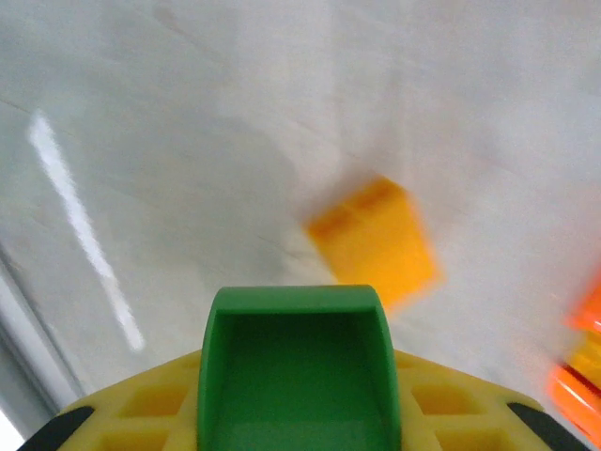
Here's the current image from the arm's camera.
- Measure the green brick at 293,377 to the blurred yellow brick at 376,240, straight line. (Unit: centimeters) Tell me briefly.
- Straight line: 5.0 centimeters.
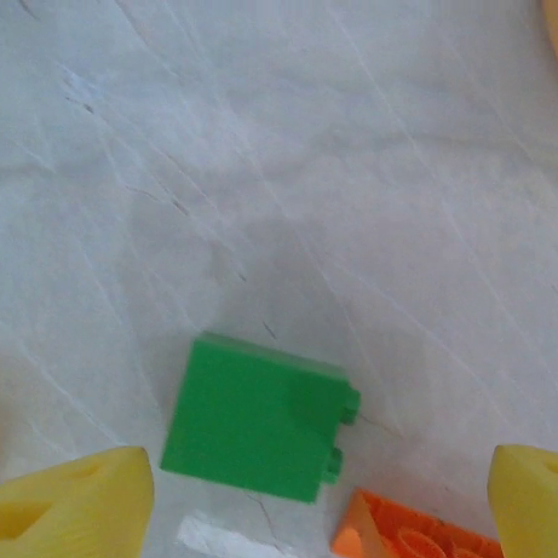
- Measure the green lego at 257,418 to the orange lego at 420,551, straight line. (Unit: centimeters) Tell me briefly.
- Straight line: 5.4 centimeters.
